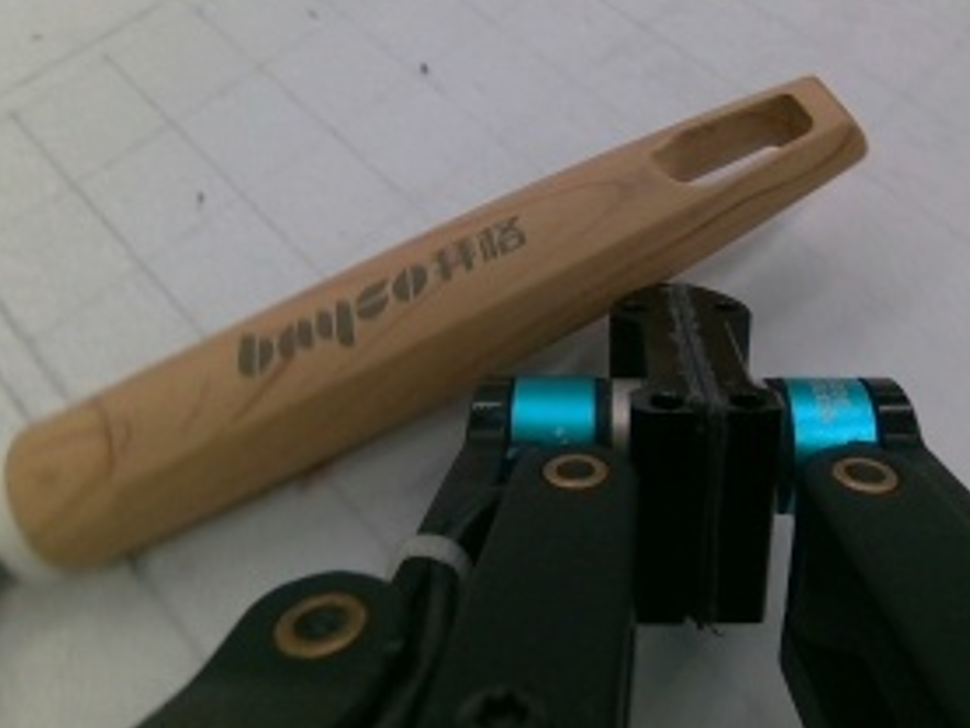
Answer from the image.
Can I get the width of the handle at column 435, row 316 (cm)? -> 2.1
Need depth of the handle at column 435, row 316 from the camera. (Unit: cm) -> 9.9
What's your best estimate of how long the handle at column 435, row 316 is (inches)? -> 4.7
